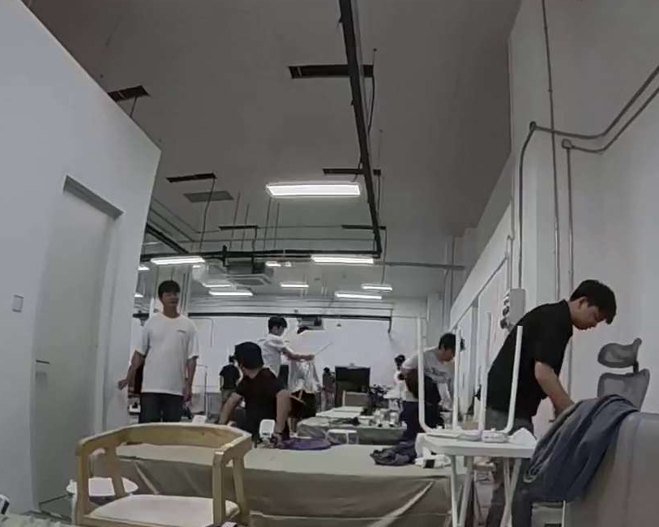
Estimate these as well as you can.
distance from camera to the point at column 552, row 332 ... 7.0 ft.
depth reading for the point at column 80, row 109 ... 10.6 ft.
front-most of the point at column 158, row 516, the point at column 550, row 130 ... The point at column 158, row 516.
